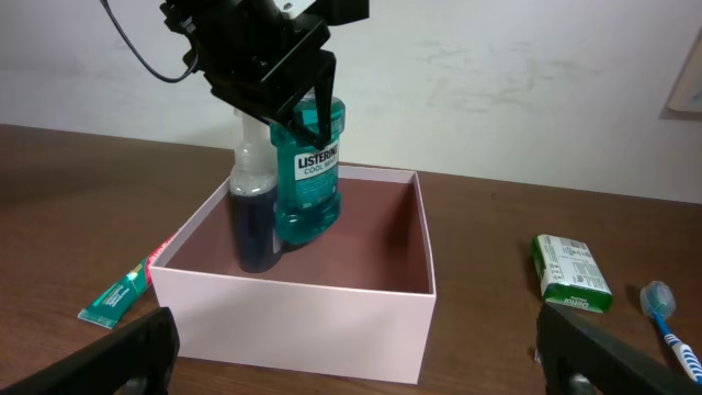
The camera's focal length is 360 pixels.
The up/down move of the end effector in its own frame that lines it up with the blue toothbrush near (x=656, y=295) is 15.5 centimetres down.
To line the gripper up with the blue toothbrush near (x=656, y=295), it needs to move 29.3 centimetres to the right.
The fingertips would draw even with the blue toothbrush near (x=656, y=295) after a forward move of 19.7 centimetres.
